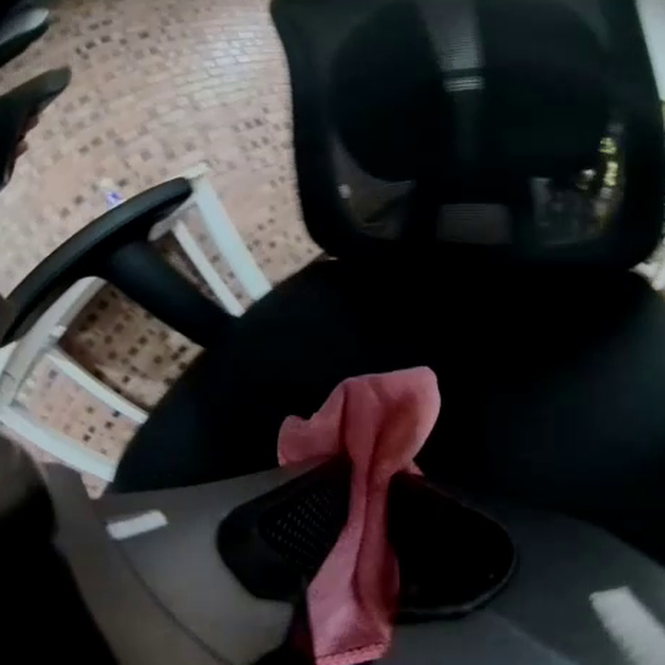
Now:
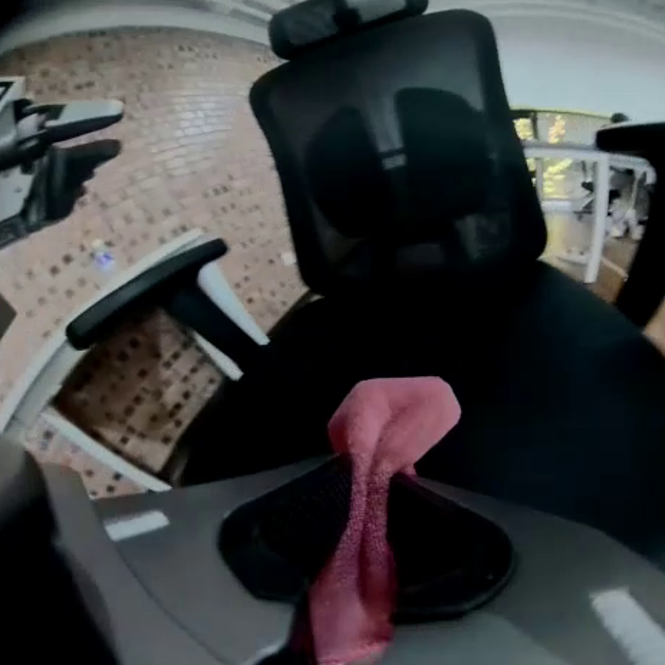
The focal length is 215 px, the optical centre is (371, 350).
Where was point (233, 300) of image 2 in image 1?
[239, 249]
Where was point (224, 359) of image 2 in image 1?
[234, 305]
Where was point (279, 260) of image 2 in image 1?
hidden
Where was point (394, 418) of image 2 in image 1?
moved
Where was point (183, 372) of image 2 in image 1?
hidden
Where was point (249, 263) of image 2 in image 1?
[276, 204]
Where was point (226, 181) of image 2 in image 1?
[260, 114]
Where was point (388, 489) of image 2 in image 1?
on the gripper
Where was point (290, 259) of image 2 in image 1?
hidden
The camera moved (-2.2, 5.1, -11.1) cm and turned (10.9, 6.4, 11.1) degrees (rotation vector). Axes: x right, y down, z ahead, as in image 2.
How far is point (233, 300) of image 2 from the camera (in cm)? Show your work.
Match in image 1: (239, 249)
Lens distortion: too large to triangulate
Estimated depth ≈ 62.7 cm
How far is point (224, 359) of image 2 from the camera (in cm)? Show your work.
Match in image 1: (234, 305)
Lens distortion: too large to triangulate
Estimated depth ≈ 104.3 cm
